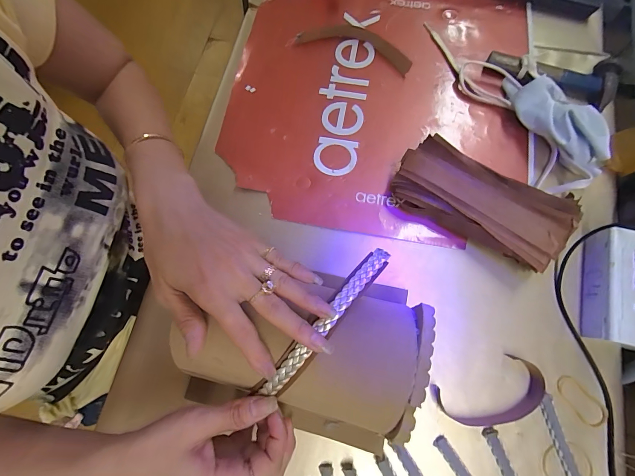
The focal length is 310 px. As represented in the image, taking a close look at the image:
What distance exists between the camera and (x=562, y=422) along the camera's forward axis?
31.4 centimetres

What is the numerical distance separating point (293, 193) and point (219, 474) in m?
0.28

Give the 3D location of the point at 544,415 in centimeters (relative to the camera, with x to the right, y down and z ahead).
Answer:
(23.3, 18.1, 31.9)

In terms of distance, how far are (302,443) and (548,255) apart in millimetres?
317

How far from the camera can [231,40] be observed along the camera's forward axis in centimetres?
139.2

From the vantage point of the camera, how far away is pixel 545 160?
1.292 ft

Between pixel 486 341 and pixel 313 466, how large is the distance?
22.5 cm

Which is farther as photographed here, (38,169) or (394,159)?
(394,159)

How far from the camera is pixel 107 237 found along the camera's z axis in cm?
25.2

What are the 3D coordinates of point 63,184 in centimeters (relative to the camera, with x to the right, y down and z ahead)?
(-17.3, -3.6, 21.2)

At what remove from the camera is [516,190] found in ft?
1.09

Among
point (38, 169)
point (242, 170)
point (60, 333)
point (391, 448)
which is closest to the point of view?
point (38, 169)

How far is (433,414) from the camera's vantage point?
1.058ft

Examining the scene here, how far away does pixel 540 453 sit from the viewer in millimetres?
311

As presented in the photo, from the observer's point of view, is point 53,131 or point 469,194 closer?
point 53,131

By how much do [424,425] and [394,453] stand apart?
0.04 m

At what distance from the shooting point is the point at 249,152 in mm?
410

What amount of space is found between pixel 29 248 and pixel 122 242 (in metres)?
0.14

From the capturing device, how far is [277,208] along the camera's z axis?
1.269 feet

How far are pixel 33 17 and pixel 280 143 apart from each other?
24.6 centimetres

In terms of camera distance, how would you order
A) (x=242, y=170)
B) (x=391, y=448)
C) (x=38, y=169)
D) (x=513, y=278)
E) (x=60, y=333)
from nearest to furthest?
(x=38, y=169)
(x=60, y=333)
(x=391, y=448)
(x=513, y=278)
(x=242, y=170)

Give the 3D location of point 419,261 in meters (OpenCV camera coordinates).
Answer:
(0.119, 0.028, 0.365)
